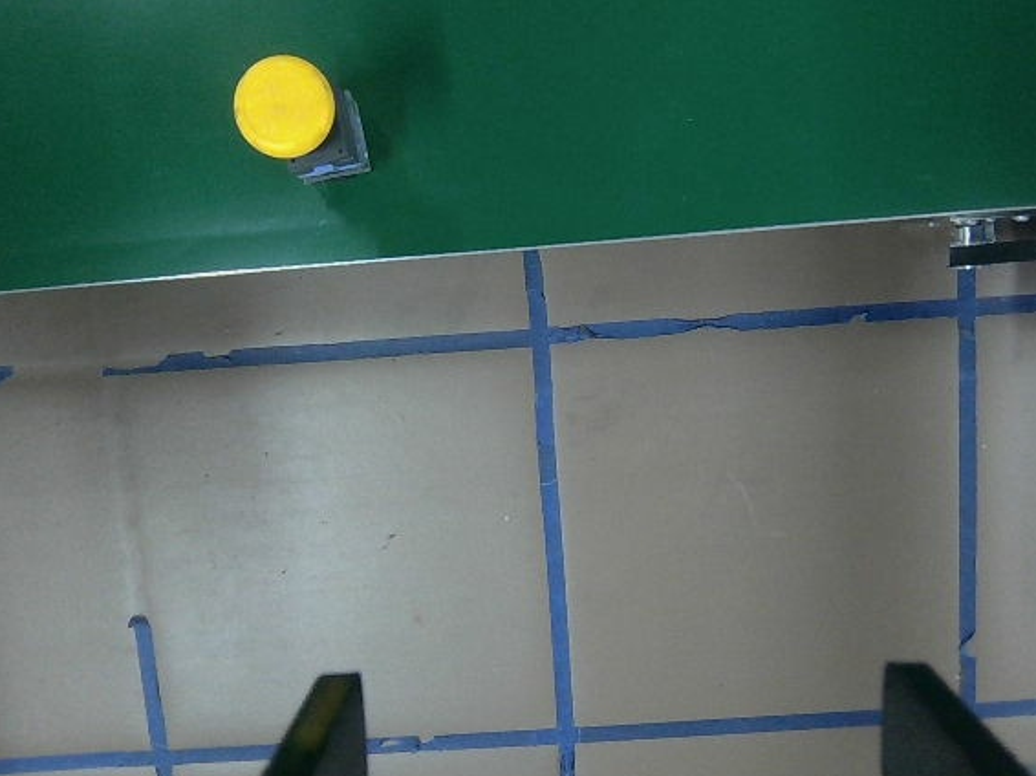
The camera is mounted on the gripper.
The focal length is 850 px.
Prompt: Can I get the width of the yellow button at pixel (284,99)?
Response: I'd estimate 40 millimetres.

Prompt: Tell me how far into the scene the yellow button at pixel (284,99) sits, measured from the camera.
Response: Its depth is about 349 millimetres.

